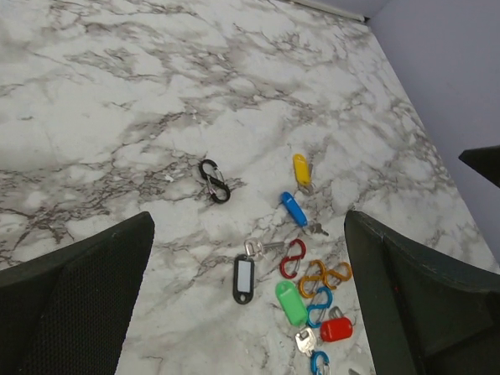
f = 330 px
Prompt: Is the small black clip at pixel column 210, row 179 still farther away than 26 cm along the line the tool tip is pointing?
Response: No

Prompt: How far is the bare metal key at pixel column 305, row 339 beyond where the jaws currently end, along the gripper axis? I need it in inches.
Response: 0.3 in

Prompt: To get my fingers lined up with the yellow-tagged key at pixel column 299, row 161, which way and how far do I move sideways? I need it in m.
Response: Right 0.056 m

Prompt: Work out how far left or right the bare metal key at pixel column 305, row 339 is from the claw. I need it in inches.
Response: Right 2.0 in

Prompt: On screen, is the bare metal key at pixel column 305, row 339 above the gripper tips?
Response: No

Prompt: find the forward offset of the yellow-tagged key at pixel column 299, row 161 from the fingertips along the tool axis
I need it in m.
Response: 0.220 m

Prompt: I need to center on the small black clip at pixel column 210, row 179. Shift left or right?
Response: Left

